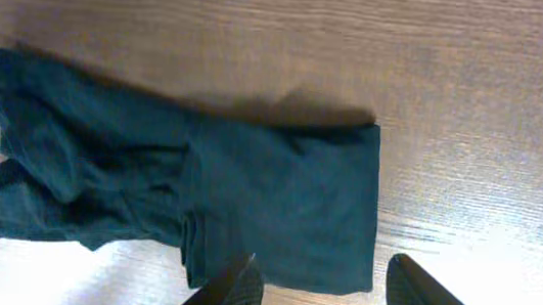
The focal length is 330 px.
Give the horizontal offset in the image from the fingertips to the dark fabric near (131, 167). Tell me briefly. About 0.170 m to the left.
With 0.1 m more along my pointing direction, would I still be short of the dark fabric? (yes/no) Yes.
